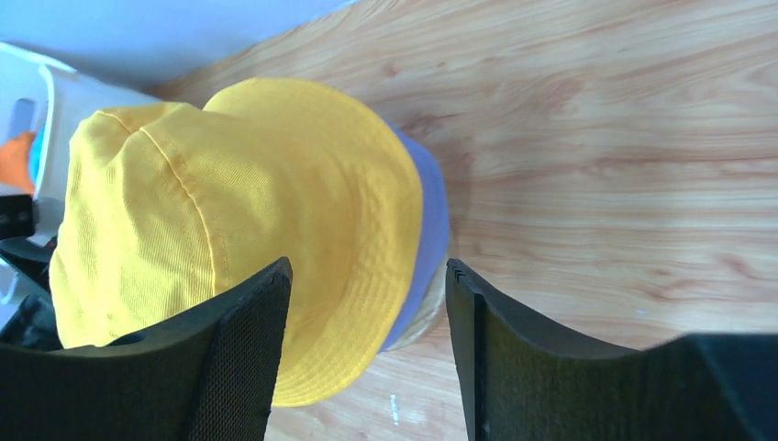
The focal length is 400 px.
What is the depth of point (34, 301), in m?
0.34
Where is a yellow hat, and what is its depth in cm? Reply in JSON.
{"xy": [255, 179], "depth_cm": 17.8}
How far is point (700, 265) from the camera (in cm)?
23.9
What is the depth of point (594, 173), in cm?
27.8
